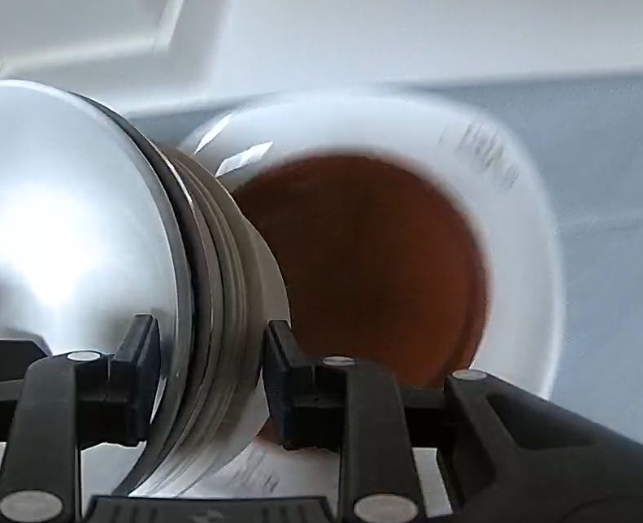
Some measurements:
(1) Give the pixel coordinates of a white plate. Don't guess: give "None" if it isn't shown.
Solution: [514, 212]
(2) Depth reading at point [332, 375]?
Solution: 10.0 cm.
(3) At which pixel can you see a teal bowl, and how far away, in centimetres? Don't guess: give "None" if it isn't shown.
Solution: None
(4) Tell me the distance from the camera to point [118, 304].
Solution: 17.5 cm.
